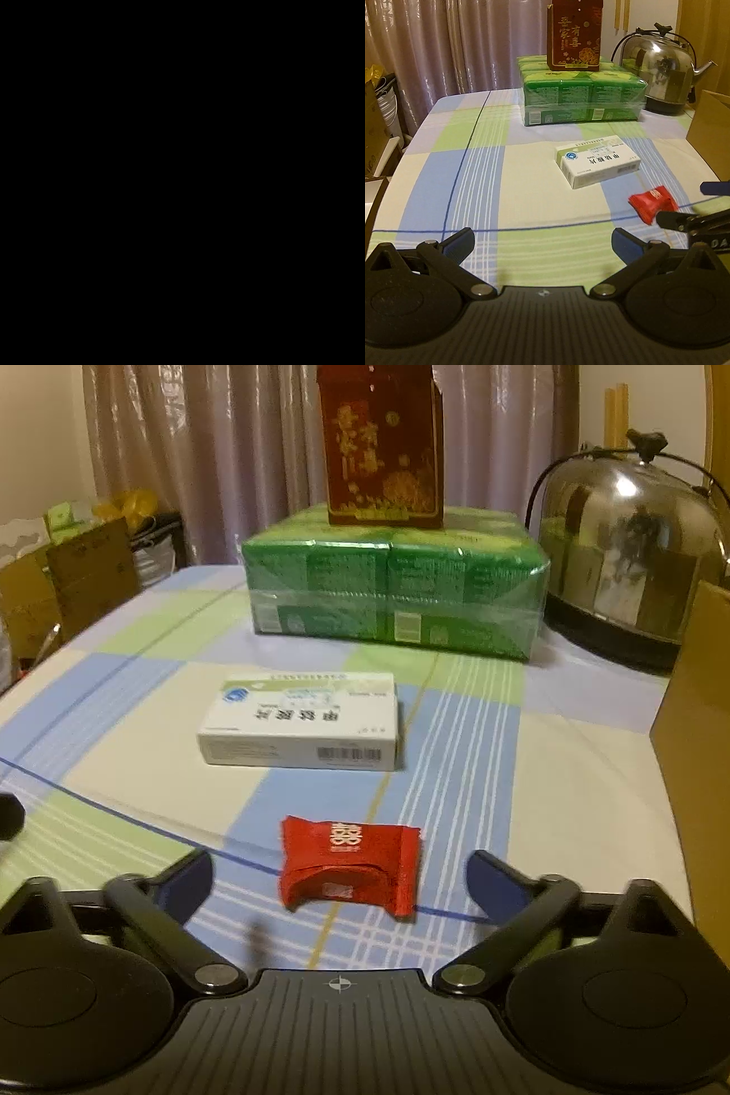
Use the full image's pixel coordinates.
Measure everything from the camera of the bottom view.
Am I right that the white medicine box at <303, 719> is closer to the camera than the small red candy packet at <349, 861>, or not?
nope

What's the range from the camera to the spot at pixel <17, 850> in mm? Roughly is fine.
About 188 millimeters.

How much distance lies between the spot at pixel <222, 461> and the white medicine box at <303, 719>, point to point in mm? Roughly is fine.
The distance is about 1382 millimeters.

Checking: how far is the spot at pixel <222, 461> from my camera right now in mm? Roughly is fine.
Somewhere near 1172 millimeters.

Given the spot at pixel <286, 679> and the spot at pixel <621, 658>, return the one farther from the camera.
The spot at pixel <621, 658>.

Which object lies further away from the lens, the spot at pixel <60, 704> or the spot at pixel <525, 904>?
That's the spot at pixel <60, 704>.

Need depth of the spot at pixel <489, 836> from the camera. [mm] Roughly is fine.
The camera is 208 millimeters from the spot at pixel <489, 836>.

The spot at pixel <17, 850> and the small red candy packet at <349, 861>: distance in mm? Roughly is fine.
Looks like 212 millimeters.

